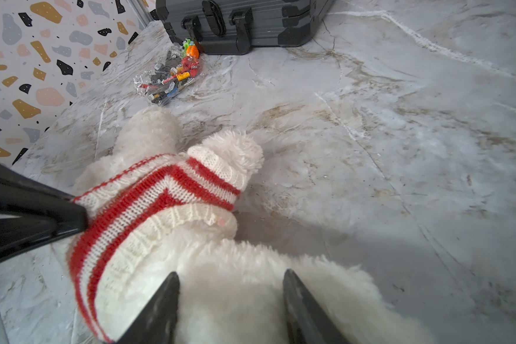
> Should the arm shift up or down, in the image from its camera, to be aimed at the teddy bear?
Shift up.
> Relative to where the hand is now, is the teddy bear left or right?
Pretty sure it's left.
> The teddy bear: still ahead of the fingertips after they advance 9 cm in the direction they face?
nope
